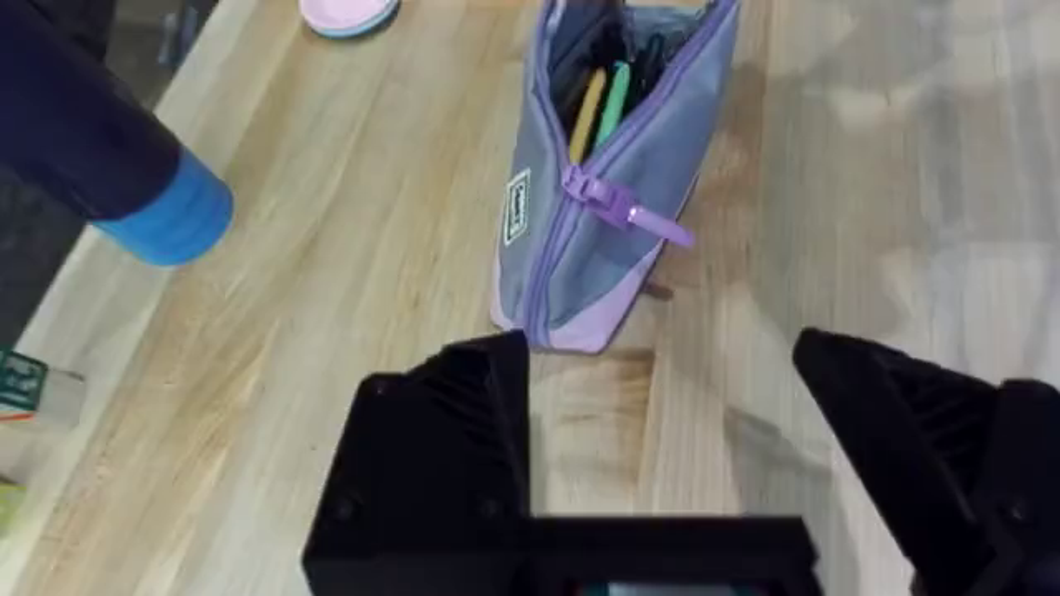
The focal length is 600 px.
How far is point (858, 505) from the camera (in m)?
0.29
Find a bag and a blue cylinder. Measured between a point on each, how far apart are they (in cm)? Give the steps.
Bag: pixel (590, 214), depth ≈ 27.9 cm
Blue cylinder: pixel (90, 148), depth ≈ 32.0 cm
Offset in the image plane ≈ 26.4 cm
Depth offset = 32.0 - 27.9 = 4.1 cm
Distance = √(offset in the image plane² + depth offset²) = √(26.4² + 4.1²) = 26.7 cm
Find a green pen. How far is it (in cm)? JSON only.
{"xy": [620, 81], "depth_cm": 37.1}
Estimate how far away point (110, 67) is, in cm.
167.3
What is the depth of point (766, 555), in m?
0.09
